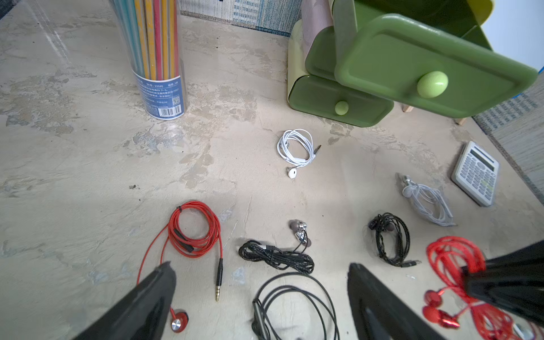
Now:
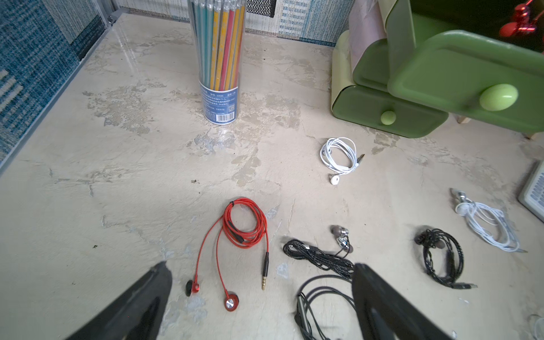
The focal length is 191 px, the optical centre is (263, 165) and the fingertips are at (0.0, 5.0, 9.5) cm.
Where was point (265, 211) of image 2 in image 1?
[219, 213]
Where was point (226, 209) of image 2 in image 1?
[172, 215]
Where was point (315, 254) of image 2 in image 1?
[272, 253]
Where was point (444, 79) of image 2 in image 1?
[385, 66]
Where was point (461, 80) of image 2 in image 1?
[400, 67]
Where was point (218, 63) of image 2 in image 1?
[149, 46]
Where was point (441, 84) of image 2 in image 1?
[383, 71]
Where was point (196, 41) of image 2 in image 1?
[117, 19]
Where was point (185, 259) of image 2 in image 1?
[121, 280]
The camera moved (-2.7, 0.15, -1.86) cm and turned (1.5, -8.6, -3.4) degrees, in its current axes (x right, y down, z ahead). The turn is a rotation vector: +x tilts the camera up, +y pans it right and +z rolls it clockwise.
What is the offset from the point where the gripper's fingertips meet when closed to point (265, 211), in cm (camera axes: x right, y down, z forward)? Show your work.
In image 1: (219, 213)
Lens distortion: small
Without the rotation = (219, 213) rotated by (-1.5, 8.6, 3.4) degrees = (245, 215)
Parallax in x = 245 − 265 = -20 px
Pixels from centre = 245 − 263 = -18 px
Depth = (focal length × move right − pixels from centre × move ahead) ÷ parallax = (191 × (-2.7) − (-18) × (-1.86)) ÷ (-20) = (-515.7 − 33.48) ÷ (-20) = -549.18 ÷ (-20) = 27.5 cm
Right of the camera ≈ 0.3 cm
Down from the camera ≈ 6.2 cm
Offset = (right, down, depth) − fingertips = (0.3, 6.2, 27.5) − (0.0, 5.0, 9.5) = (0.3, 1.2, 18.0) cm
Between the fingers? no
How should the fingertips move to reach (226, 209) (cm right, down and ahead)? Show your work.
In image 1: (172, 215)
Lens distortion: small
Without the rotation = (172, 215) rotated by (-1.5, 8.6, 3.4) degrees = (202, 213)
Parallax in x = 202 − 226 = -24 px
Pixels from centre = 202 − 263 = -61 px
Depth = (focal length × move right − pixels from centre × move ahead) ÷ parallax = (191 × (-2.7) − (-61) × (-1.86)) ÷ (-24) = (-515.7 − 113.46) ÷ (-24) = -629.16 ÷ (-24) = 26.2 cm
Right of the camera ≈ -5.1 cm
Down from the camera ≈ 5.6 cm
Offset = (right, down, depth) − fingertips = (-5.1, 5.6, 26.2) − (0.0, 5.0, 9.5) = (-5.1, 0.6, 16.7) cm
Between the fingers? no
